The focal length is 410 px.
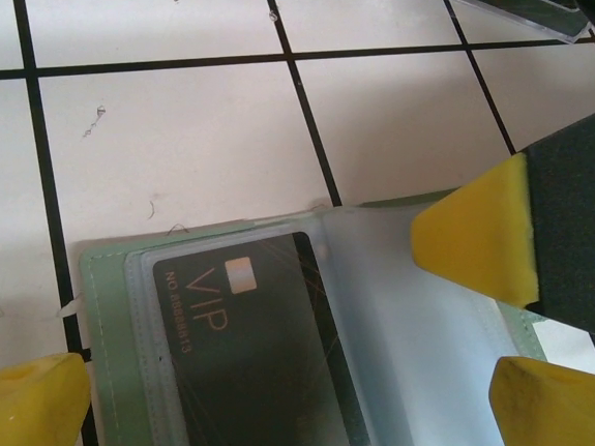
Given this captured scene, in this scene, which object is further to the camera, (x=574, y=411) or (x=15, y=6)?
(x=15, y=6)

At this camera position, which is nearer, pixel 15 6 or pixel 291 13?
pixel 15 6

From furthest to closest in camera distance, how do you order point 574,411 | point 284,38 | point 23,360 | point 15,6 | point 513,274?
point 284,38
point 15,6
point 23,360
point 513,274
point 574,411

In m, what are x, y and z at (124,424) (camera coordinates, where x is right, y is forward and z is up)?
(-0.050, 0.115, -0.058)

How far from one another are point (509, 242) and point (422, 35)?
152mm

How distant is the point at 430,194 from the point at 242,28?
10.8cm

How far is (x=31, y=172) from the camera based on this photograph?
131 millimetres

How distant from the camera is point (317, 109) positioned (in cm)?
17.4

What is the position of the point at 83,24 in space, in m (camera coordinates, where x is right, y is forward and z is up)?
(-0.082, 0.153, 0.076)

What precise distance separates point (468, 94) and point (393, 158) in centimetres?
6.1

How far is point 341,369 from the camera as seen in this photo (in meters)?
0.137

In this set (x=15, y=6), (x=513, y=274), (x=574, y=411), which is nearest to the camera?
(x=574, y=411)

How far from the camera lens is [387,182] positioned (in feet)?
0.568

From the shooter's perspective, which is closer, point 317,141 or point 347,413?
point 347,413

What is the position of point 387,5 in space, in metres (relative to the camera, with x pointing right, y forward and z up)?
(0.045, 0.206, 0.109)

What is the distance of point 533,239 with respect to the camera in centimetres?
9.0

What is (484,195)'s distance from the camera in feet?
0.322

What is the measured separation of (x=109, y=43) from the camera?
6.05 inches

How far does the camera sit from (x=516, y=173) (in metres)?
0.092

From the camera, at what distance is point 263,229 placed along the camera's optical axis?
0.148m

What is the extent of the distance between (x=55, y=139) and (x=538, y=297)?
15.0cm

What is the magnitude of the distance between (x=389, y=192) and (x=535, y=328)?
83 millimetres

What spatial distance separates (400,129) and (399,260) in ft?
0.202
